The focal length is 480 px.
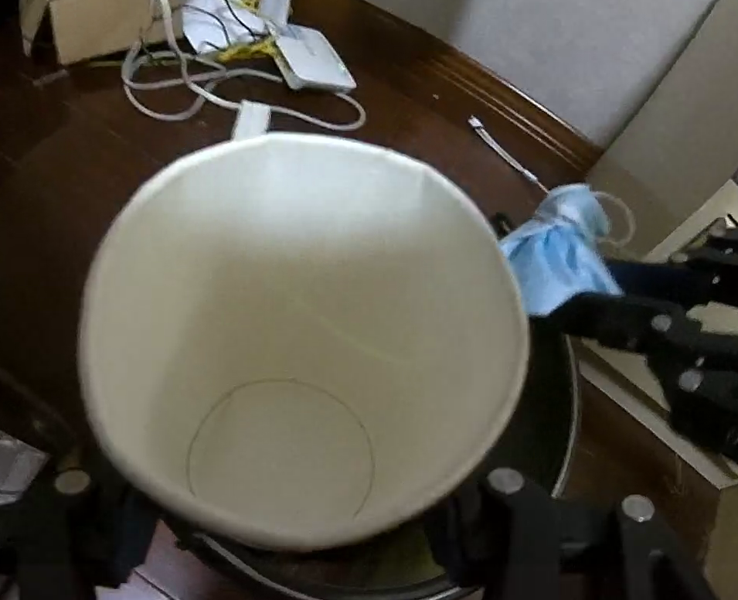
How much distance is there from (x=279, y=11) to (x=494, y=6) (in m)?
0.34

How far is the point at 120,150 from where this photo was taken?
50.2 centimetres

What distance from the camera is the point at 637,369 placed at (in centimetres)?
49.6

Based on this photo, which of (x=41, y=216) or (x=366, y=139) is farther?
(x=366, y=139)

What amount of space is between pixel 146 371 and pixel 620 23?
0.74 meters

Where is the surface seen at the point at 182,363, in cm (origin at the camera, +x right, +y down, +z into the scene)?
(-4.2, 1.5, 10.2)

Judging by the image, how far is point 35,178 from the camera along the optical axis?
44.7 centimetres

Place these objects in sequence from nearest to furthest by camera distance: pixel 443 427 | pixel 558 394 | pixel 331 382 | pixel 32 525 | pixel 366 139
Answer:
pixel 32 525 → pixel 443 427 → pixel 331 382 → pixel 558 394 → pixel 366 139

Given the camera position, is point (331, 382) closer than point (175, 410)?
No

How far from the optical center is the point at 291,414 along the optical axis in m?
0.13

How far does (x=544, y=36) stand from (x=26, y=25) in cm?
81.0

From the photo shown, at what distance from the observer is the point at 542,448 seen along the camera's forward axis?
241mm

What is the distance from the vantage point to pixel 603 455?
540mm

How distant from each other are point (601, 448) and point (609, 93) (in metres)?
0.52

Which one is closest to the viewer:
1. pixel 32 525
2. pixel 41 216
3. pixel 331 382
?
pixel 32 525

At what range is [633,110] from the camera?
629mm

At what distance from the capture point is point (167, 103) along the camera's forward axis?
0.55 meters

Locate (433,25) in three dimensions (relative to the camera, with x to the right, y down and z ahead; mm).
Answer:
(122, -442, 681)

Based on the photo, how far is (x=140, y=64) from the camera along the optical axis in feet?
1.88

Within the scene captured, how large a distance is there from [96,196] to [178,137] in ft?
0.44

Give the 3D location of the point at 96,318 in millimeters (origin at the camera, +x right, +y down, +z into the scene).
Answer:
(-40, 3, 62)

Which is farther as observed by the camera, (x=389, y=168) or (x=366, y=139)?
(x=366, y=139)

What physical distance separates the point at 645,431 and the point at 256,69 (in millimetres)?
772
